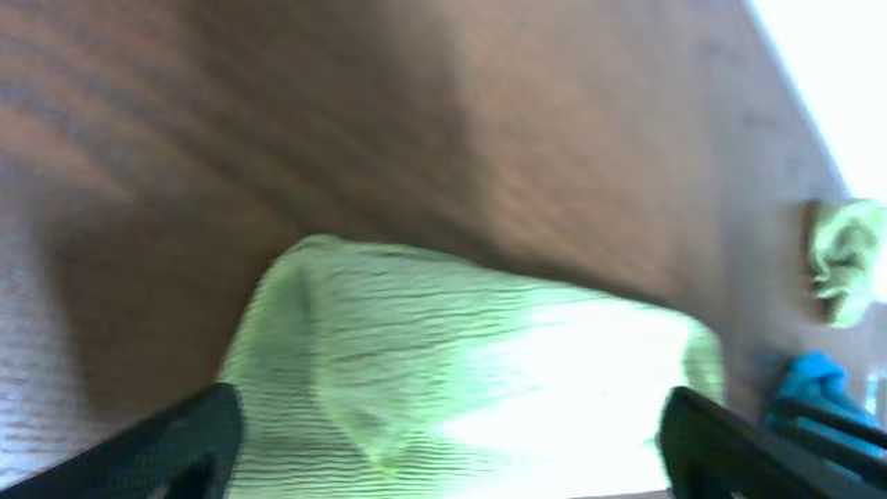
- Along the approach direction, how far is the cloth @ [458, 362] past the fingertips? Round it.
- Roughly 0.06 m ahead of the tips.
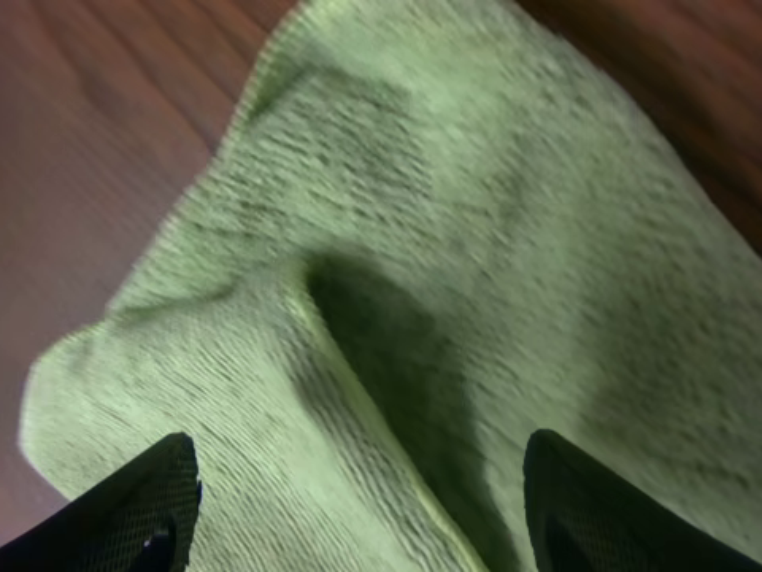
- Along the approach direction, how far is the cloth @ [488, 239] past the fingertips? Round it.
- Roughly 0.04 m ahead of the tips.
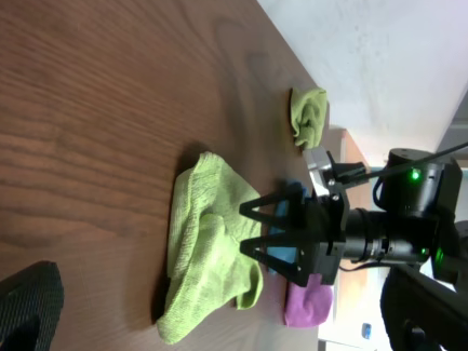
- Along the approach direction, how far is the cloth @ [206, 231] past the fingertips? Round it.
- Roughly 0.22 m ahead of the tips.
